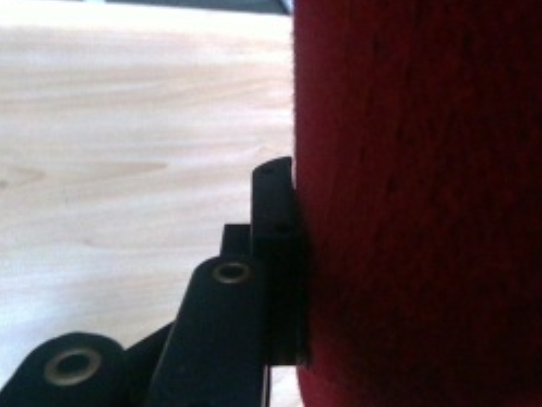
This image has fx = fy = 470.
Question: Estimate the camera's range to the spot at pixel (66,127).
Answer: about 29.2cm

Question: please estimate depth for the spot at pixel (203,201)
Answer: about 28.8cm

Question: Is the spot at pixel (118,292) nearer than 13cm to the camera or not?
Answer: nope

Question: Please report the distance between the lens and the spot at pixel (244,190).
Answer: about 30.3cm

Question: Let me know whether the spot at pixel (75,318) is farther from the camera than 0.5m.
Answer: nope

